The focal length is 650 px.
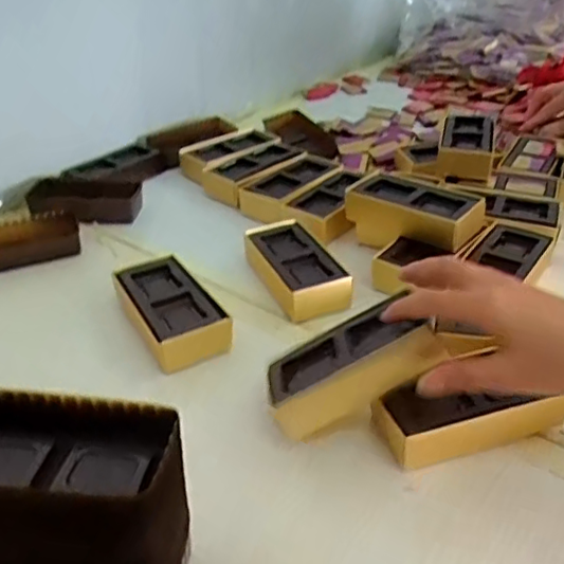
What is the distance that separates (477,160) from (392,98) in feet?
1.288

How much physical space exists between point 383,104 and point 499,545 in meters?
0.766

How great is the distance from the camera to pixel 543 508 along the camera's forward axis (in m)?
0.383

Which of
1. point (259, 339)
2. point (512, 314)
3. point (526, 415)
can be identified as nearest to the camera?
point (512, 314)

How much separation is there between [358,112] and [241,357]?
2.012 ft

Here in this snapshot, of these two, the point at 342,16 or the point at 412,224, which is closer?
the point at 412,224

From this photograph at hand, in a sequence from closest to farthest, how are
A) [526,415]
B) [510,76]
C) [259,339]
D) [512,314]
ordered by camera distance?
1. [512,314]
2. [526,415]
3. [259,339]
4. [510,76]

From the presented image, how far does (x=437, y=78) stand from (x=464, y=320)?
0.775m

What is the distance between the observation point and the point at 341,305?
0.542m

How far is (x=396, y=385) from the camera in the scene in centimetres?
40.6

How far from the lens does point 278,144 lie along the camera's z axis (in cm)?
80.7

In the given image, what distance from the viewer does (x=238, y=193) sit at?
0.685 metres

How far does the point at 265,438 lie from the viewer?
433 mm

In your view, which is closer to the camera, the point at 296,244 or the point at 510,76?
the point at 296,244

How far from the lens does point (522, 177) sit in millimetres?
693

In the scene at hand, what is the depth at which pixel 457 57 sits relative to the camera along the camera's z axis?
41.61 inches

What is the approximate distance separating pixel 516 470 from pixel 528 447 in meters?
0.021

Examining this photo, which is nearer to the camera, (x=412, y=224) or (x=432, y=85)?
(x=412, y=224)

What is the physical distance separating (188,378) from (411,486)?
0.186 metres

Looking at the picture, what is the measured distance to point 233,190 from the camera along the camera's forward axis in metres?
0.691

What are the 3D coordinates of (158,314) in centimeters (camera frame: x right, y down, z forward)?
(-9.6, 2.5, 50.8)

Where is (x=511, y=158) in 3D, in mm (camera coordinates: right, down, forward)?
(258, -139, 721)

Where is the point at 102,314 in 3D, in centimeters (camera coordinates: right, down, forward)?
(-15.3, 2.8, 55.9)
